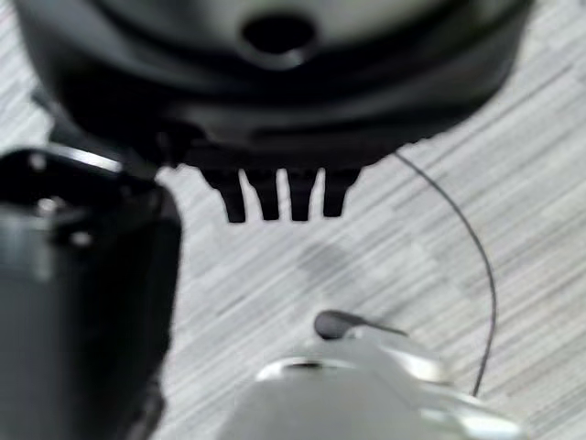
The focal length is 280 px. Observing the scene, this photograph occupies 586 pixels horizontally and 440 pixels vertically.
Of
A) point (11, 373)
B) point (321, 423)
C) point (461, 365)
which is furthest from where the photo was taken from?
point (461, 365)

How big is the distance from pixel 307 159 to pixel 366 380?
5.39 inches

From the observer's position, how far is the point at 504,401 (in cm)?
53.1

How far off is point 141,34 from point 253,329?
2.143 ft

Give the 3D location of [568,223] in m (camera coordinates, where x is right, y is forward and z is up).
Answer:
(0.554, 0.532, 0.013)

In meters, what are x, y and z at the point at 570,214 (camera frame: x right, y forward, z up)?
(0.560, 0.532, 0.029)

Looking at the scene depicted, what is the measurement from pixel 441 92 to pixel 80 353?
98mm

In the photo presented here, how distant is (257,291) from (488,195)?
1.774 ft

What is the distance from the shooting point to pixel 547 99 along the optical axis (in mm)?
558

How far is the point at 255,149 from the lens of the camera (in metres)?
0.067

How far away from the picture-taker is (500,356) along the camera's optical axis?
0.538 metres

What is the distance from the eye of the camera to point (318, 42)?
46 mm

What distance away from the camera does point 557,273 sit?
20.84 inches

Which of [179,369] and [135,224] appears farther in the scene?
[179,369]

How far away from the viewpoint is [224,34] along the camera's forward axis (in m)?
0.043

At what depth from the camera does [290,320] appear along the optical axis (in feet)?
2.055

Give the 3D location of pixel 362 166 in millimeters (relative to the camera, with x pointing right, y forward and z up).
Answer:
(22, 83, 19)

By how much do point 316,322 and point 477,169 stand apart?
18.51 inches

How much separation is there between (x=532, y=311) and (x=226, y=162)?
0.701 meters

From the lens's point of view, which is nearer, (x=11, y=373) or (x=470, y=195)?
(x=11, y=373)

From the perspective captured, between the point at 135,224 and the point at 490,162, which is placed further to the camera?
the point at 490,162

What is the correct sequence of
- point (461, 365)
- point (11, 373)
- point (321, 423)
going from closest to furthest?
point (11, 373) → point (321, 423) → point (461, 365)

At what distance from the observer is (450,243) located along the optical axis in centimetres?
56.7
